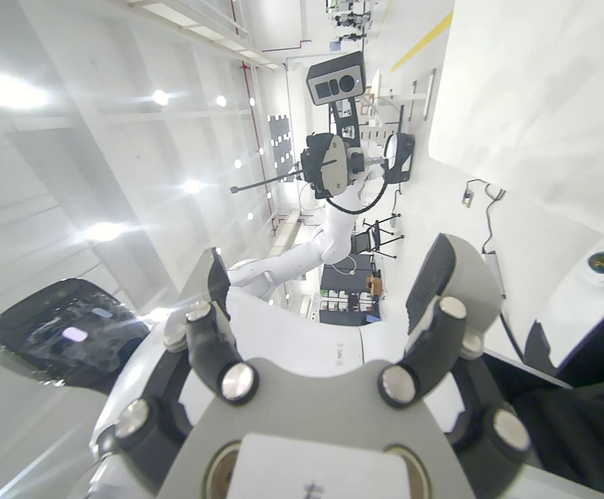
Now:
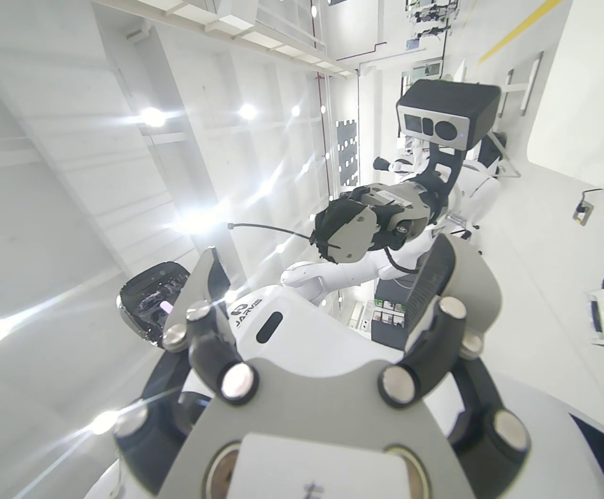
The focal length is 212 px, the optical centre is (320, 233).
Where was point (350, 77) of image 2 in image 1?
[278, 71]
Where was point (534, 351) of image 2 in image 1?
hidden
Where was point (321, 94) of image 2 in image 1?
[248, 85]
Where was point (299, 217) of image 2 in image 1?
[236, 217]
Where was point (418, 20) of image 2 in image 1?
[338, 23]
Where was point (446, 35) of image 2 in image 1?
[363, 43]
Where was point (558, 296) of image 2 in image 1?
hidden
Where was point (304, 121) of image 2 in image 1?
[232, 113]
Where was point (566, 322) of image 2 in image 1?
hidden
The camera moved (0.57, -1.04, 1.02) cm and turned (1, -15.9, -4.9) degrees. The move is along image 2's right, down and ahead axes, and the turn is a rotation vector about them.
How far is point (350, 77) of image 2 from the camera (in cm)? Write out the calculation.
Same point in image 1: (278, 71)
Lens distortion: small
With the camera's turn undone = (278, 71) rotated by (-1, 15.9, 4.9) degrees = (351, 77)
Shift in x = 351 - 350 = 1 px, too small to triangulate
Depth by eye: about 735.0 cm
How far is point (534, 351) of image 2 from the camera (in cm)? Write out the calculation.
Same point in image 1: hidden, so can't triangulate
Depth by eye: about 153.9 cm
